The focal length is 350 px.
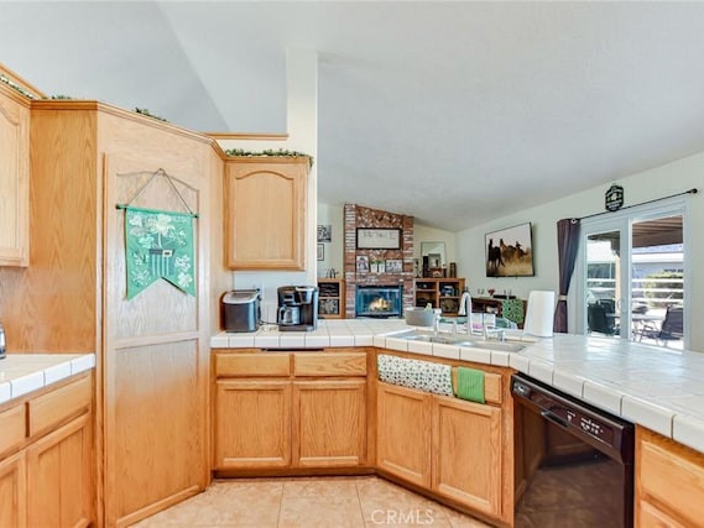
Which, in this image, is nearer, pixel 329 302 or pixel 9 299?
pixel 9 299

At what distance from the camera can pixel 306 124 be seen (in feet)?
8.81

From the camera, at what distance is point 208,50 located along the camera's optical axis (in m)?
2.80

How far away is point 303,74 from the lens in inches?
104

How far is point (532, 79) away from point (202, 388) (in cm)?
293

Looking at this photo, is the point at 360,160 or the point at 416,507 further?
the point at 360,160

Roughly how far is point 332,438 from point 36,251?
6.11ft

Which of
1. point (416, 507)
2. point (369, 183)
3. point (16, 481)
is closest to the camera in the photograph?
point (16, 481)

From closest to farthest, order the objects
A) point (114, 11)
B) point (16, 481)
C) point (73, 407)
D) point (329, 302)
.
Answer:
1. point (16, 481)
2. point (73, 407)
3. point (114, 11)
4. point (329, 302)

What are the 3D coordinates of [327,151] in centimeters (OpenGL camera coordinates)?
(-34, 150, -461)

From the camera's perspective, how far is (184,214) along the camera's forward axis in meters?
1.89

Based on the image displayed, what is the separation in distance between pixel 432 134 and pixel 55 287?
3.28 metres

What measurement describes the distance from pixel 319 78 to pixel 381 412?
8.49 feet

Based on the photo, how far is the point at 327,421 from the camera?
6.92ft

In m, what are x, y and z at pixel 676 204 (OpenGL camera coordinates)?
(2.92, 0.54, -3.27)

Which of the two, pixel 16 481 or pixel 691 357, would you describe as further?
pixel 691 357

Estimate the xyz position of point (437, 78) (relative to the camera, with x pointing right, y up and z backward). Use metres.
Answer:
(0.62, 1.37, -2.58)

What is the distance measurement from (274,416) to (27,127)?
1.96 meters

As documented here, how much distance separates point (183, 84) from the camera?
11.3 feet

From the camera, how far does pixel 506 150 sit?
11.7 ft

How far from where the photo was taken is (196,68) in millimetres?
3209

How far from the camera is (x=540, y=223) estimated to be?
5263 mm

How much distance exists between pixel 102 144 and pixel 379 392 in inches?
78.7
